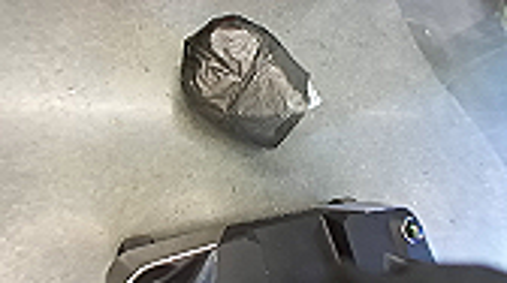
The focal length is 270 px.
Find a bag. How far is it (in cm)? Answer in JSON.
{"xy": [245, 79], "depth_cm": 66.7}
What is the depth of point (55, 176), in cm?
63.6
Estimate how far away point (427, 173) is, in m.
1.204
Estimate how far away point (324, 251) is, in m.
0.599
